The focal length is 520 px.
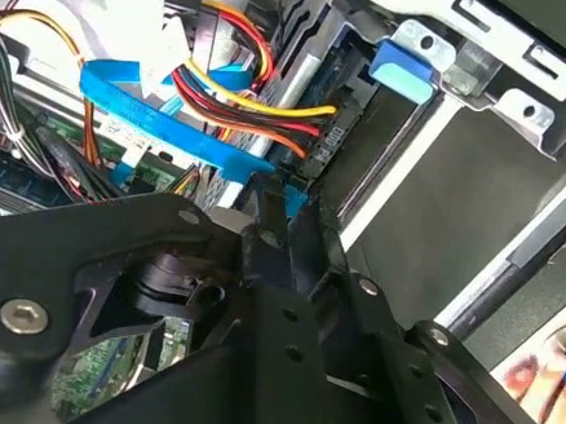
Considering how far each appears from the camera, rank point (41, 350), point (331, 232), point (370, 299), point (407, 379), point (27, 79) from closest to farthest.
point (41, 350) → point (407, 379) → point (370, 299) → point (331, 232) → point (27, 79)

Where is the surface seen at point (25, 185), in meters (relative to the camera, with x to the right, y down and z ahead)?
(-0.145, -0.015, 0.281)

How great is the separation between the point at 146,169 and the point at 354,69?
0.619ft

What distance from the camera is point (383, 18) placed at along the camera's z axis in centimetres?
13.8

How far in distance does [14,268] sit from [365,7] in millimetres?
114

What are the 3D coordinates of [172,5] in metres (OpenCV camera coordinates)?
(-0.030, -0.056, 0.142)

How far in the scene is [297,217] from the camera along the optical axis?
15.2cm

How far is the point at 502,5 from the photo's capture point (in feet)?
0.391

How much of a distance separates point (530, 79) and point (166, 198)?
0.093 metres

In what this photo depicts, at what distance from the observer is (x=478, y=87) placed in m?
0.146

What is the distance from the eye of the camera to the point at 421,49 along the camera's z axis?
0.135 meters

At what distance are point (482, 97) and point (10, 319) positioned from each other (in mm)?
130

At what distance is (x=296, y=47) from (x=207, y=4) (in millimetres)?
44

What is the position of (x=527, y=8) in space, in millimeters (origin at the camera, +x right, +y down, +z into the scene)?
(53, -44, 117)

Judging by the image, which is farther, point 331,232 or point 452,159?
point 452,159

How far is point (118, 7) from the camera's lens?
0.272 metres

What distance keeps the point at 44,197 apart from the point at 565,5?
259 mm

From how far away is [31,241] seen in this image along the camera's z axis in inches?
3.10

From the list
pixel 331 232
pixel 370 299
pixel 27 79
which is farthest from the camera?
pixel 27 79

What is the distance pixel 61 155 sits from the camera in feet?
0.774

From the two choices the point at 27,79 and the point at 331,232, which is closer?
the point at 331,232

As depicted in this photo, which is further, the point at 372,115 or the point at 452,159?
the point at 452,159

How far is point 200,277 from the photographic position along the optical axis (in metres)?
0.108
